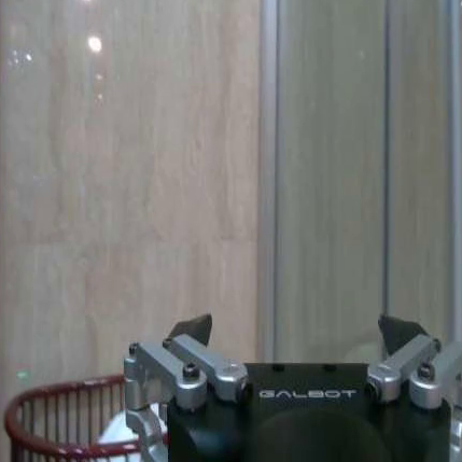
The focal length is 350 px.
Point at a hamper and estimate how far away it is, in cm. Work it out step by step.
Location: (65, 419)
Opposite edges: (6, 433), (112, 417)
Size in pixels = √((112 - 6)² + (433 - 417)²) = 107 px
True size ≈ 18.1 cm
Distance = focal length × true size / size in pixels = 350 × 18.1 / 107 = 59.2 cm
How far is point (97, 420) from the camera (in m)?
0.636
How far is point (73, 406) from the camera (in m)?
0.620
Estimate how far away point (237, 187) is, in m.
0.754
